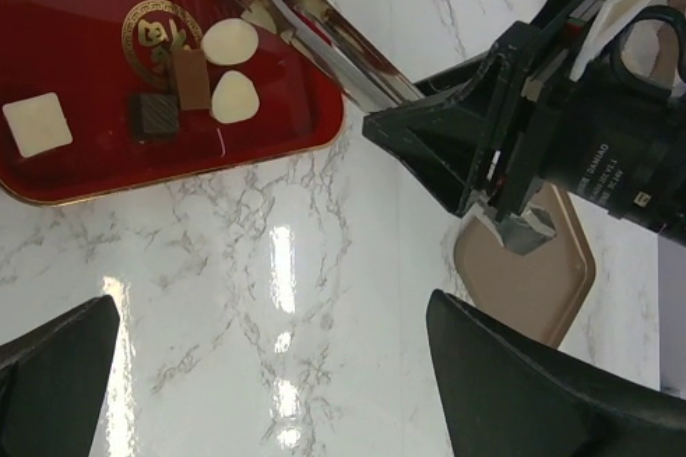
> If the robot turned its wrist camera as little as possible so that the round gold emblem at 150,28 just slipped out of view, would it turn left or right?
Right.
> Starting from the middle of the photo, should the arm slide left or right to touch the round gold emblem at 150,28?
Left.
